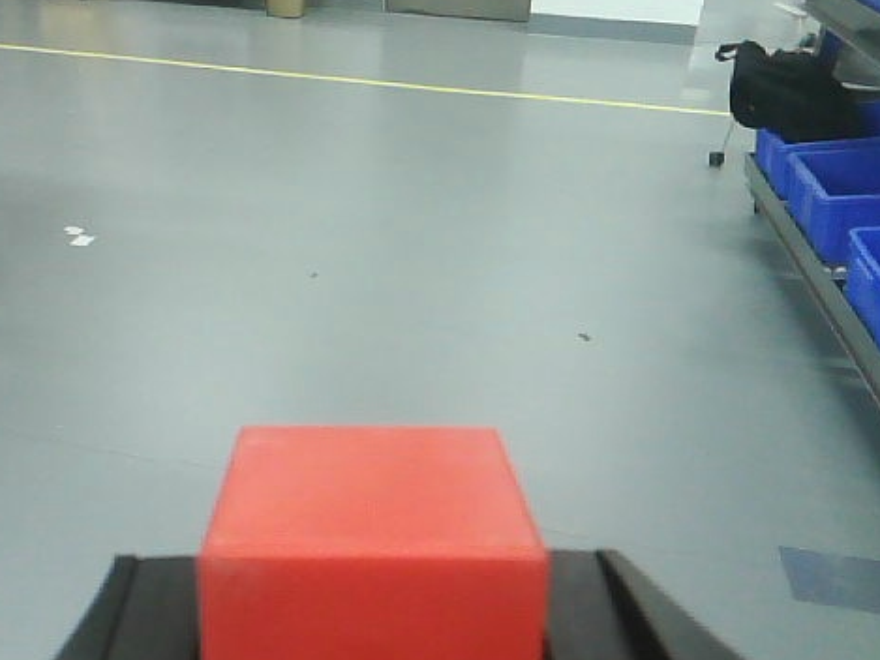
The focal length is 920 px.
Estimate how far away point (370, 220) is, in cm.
279.4
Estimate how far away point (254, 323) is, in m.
2.215
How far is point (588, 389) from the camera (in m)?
2.020
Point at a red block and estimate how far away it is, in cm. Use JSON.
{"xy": [374, 559], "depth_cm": 8.5}
